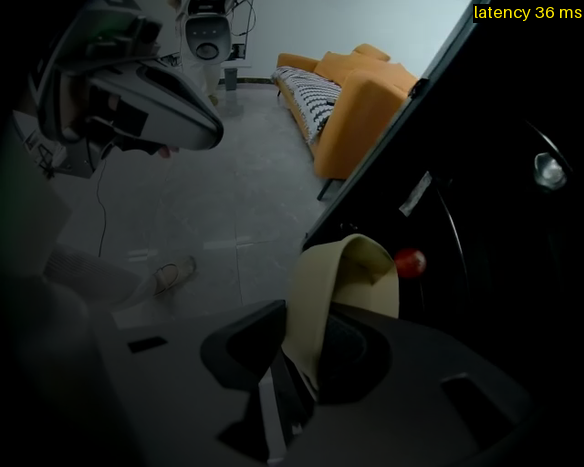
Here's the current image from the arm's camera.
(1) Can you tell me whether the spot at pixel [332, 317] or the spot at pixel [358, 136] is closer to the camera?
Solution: The spot at pixel [332, 317] is closest.
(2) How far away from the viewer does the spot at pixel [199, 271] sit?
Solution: Roughly 41.8 centimeters from the viewpoint.
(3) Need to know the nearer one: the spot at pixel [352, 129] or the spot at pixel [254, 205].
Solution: That's the spot at pixel [352, 129].
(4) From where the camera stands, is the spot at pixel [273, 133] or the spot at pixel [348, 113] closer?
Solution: Looks like the spot at pixel [348, 113].
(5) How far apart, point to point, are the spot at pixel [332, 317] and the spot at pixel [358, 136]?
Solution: Looks like 48.4 centimeters.
